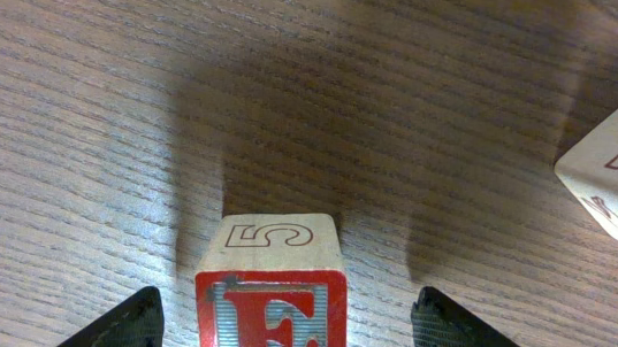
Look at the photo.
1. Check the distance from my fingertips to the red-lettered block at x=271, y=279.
2.7 cm
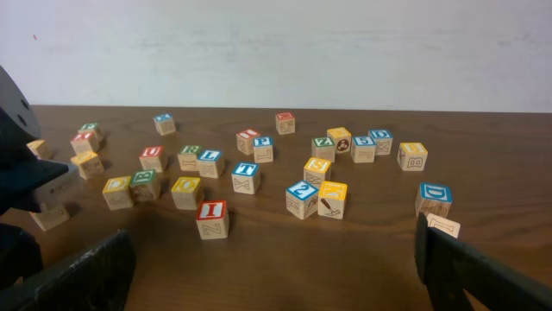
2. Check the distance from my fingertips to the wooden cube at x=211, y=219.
21.7 cm
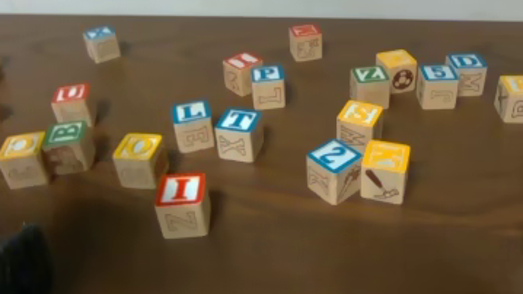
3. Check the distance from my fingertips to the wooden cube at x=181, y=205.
21.7 cm
